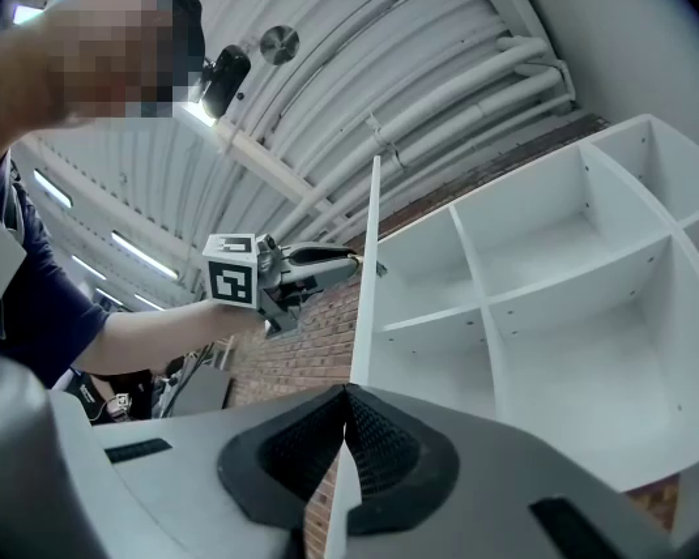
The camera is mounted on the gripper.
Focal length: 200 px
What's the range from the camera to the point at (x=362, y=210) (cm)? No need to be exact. It's 126 cm away.
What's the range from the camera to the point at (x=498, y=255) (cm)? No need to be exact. The point at (x=498, y=255) sits about 55 cm away.
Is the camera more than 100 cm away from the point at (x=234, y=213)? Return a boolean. true
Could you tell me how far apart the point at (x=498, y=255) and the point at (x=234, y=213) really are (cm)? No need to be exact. 224 cm or so.
